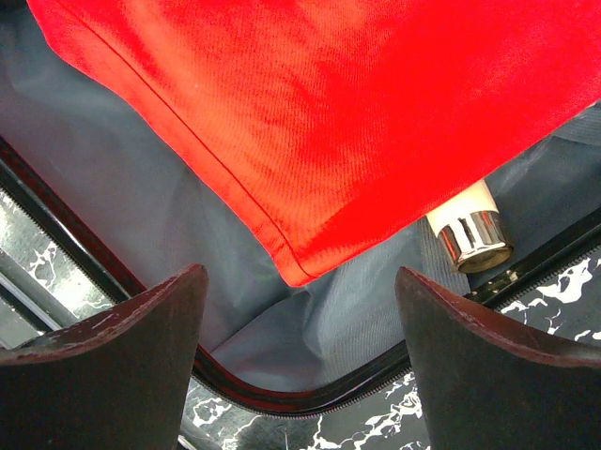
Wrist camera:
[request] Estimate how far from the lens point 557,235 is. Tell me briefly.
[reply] Roughly 18.4 centimetres from the viewpoint.
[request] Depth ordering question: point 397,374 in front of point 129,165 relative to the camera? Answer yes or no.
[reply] yes
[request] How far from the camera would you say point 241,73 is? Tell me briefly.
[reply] Roughly 23.2 centimetres from the viewpoint.
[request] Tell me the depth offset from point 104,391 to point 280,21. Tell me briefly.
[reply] The gap is 15.6 centimetres.
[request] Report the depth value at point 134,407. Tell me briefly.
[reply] Roughly 8.7 centimetres.
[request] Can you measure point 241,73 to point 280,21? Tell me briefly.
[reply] Best guess: 4.1 centimetres.
